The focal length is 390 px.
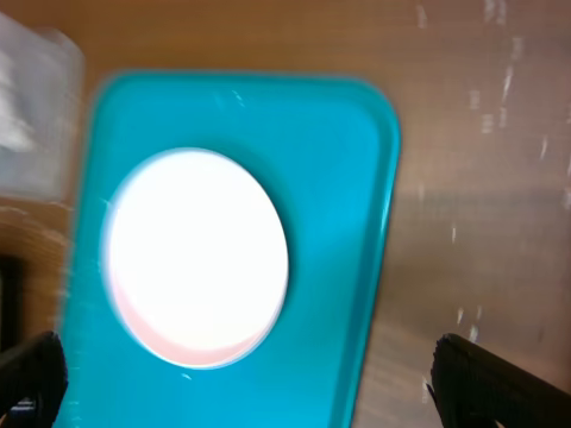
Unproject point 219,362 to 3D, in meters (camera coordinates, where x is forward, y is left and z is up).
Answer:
(0.323, 0.056, -0.125)

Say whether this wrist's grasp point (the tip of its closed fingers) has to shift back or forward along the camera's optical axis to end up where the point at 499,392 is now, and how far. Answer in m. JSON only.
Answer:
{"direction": "back", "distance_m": 0.019}

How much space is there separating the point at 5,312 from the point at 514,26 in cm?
55.5

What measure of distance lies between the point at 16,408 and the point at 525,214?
0.291 m

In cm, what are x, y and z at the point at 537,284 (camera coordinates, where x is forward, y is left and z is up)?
(26.6, -16.2, -4.6)

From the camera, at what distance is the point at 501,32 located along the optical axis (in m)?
0.275

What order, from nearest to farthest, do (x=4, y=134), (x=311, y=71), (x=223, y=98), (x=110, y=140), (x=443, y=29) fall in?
1. (x=443, y=29)
2. (x=311, y=71)
3. (x=223, y=98)
4. (x=110, y=140)
5. (x=4, y=134)

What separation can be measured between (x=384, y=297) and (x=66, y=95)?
38.0 cm

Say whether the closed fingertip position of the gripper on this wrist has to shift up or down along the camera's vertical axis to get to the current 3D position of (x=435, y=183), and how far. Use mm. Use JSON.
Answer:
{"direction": "up", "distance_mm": 56}

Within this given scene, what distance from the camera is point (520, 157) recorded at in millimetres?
270

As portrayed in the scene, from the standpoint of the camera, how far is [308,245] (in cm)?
31.0

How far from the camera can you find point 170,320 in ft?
1.133

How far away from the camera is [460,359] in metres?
0.088

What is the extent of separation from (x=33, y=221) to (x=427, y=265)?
40.4cm

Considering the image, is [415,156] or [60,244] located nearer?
[415,156]

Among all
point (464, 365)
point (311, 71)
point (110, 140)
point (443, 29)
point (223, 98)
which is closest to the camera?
point (464, 365)

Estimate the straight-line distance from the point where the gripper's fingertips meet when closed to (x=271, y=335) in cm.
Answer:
23.3

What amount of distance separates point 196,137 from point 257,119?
0.060 metres

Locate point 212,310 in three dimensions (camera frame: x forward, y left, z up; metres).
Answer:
(0.333, 0.064, -0.085)

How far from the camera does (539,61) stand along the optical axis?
268mm

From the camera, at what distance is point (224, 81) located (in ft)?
1.096

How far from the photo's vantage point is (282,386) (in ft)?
1.032

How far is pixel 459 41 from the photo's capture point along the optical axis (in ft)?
0.925

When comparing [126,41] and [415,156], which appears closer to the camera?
[415,156]

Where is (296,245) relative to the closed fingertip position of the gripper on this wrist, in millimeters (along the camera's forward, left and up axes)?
(219, -18, 9)

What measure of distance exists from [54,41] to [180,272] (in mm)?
292

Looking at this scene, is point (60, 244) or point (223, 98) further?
point (60, 244)
